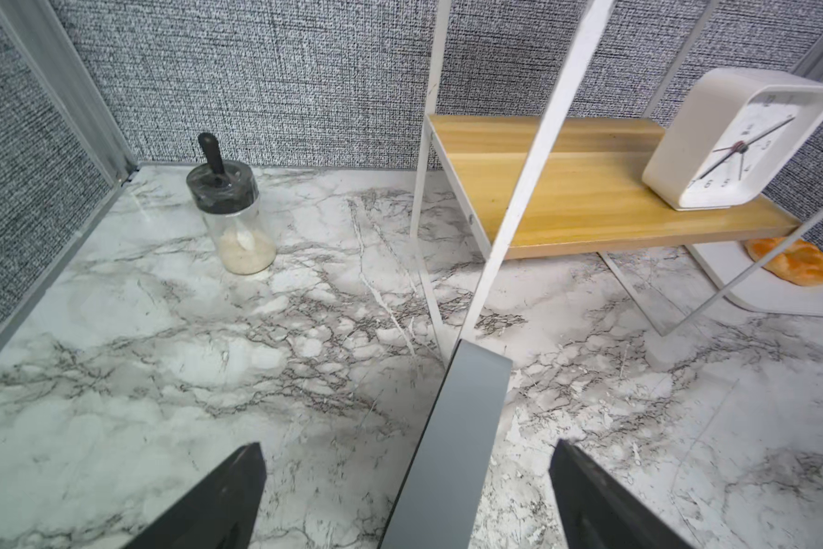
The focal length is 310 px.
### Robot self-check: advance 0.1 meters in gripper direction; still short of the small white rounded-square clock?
yes

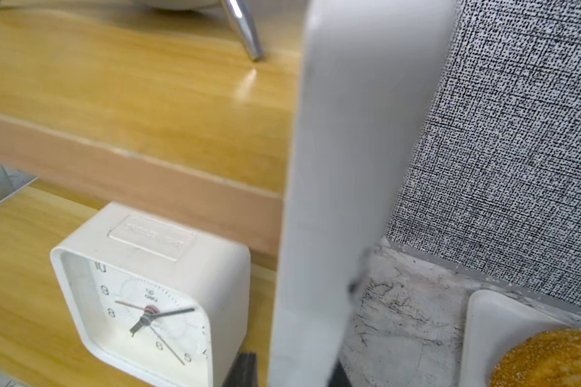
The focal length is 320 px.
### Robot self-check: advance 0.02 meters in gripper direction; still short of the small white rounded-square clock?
yes

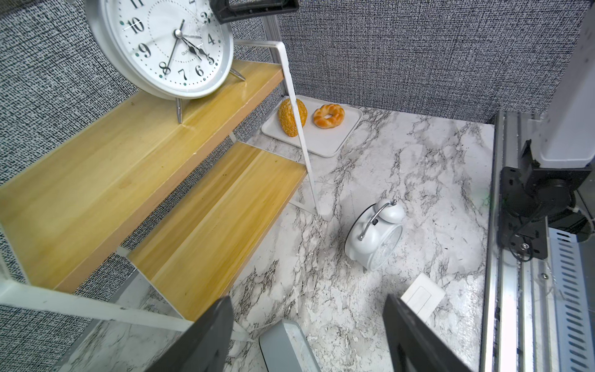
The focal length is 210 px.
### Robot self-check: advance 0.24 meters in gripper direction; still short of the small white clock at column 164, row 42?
no

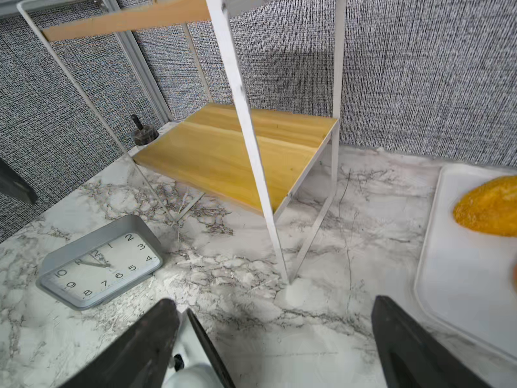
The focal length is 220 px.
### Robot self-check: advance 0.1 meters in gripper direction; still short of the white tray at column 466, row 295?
yes

